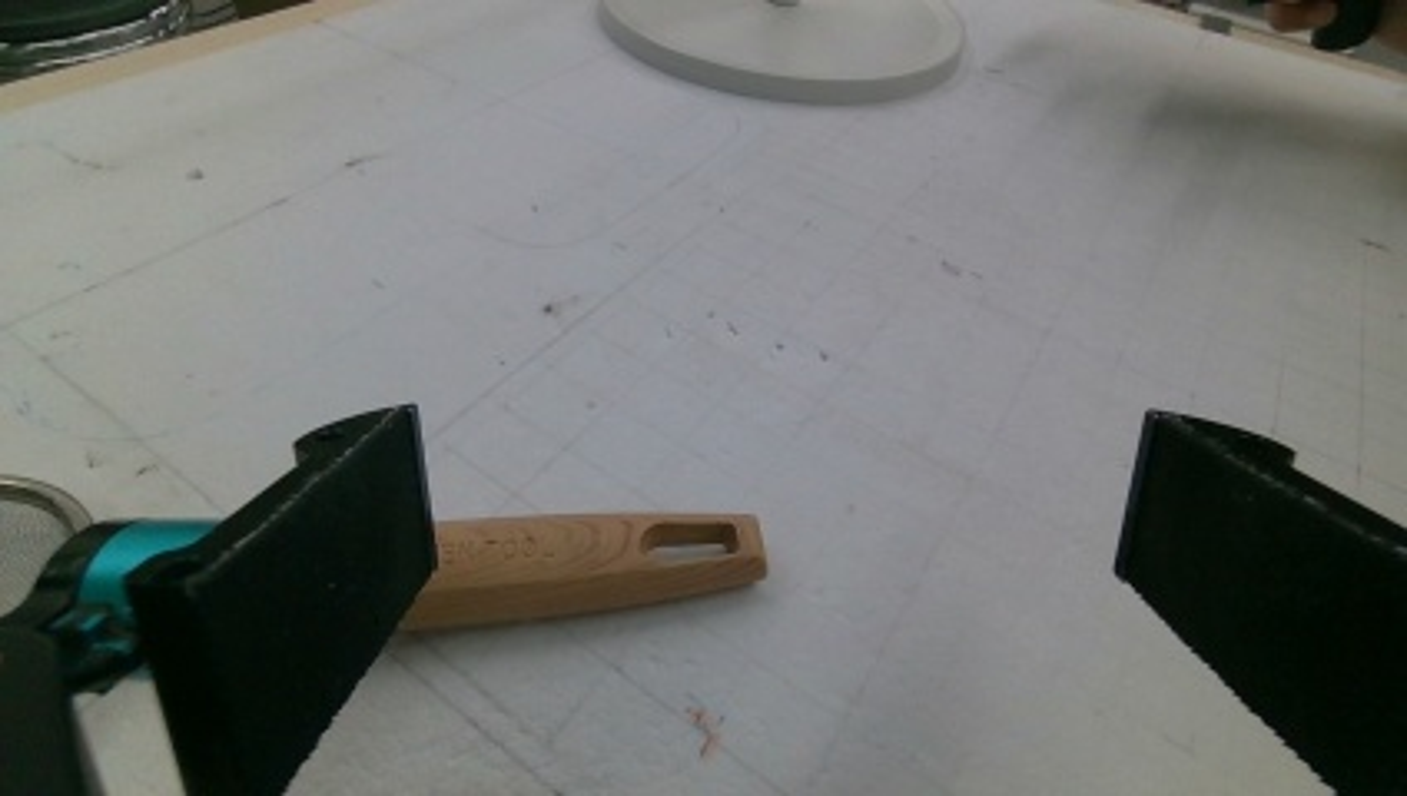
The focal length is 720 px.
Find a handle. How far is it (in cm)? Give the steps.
Position in the image: (582, 562)
Edges: (575, 516), (584, 615)
Span in pixels = sqrt((584 - 575)^2 + (615 - 516)^2) = 99 px
Actual span ≈ 2.1 cm
Distance = focal length * actual span / span in pixels = 720 * 2.1 / 99 = 15.3 cm
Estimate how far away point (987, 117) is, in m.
0.373
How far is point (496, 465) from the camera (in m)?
0.186
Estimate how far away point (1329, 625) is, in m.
0.066
